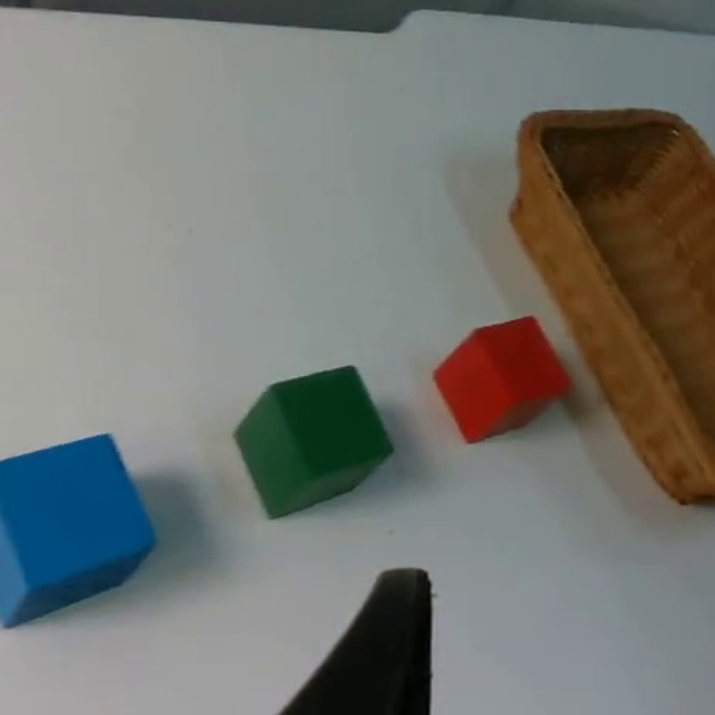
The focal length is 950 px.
**Question:** Scanning the photo from the right edge inward, does the whole blue cube located at (62, 525) show up earlier than the red cube located at (499, 378)?
**Answer:** no

**Question:** Does the red cube located at (499, 378) sit sideways between the whole blue cube located at (62, 525) and the image's left edge?
**Answer:** no

